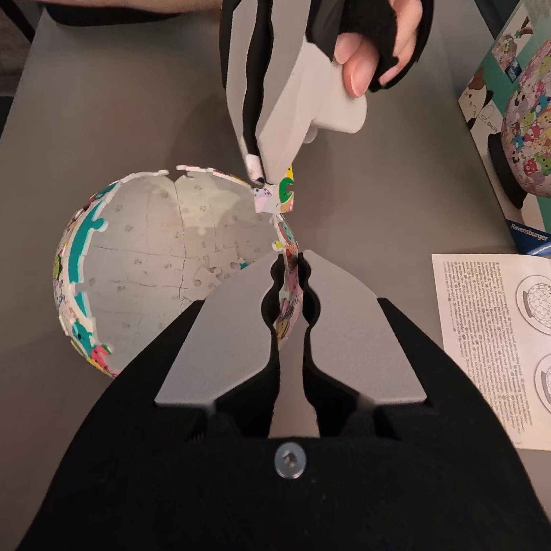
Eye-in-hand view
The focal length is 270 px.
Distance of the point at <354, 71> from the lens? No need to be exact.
12 centimetres

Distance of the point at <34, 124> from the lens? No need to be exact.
31 centimetres

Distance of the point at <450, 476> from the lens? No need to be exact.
5 centimetres

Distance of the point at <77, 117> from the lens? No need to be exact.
31 centimetres

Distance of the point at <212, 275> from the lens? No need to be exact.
14 centimetres

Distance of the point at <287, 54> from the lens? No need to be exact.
11 centimetres

